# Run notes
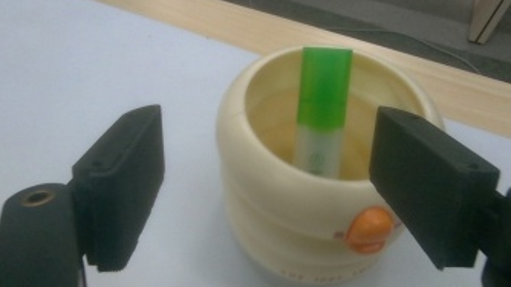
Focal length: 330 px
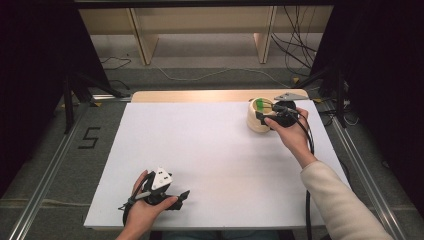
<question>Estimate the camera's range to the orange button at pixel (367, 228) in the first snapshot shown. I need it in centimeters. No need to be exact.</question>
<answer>12cm</answer>
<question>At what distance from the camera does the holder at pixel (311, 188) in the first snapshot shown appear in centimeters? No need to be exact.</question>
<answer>12cm</answer>
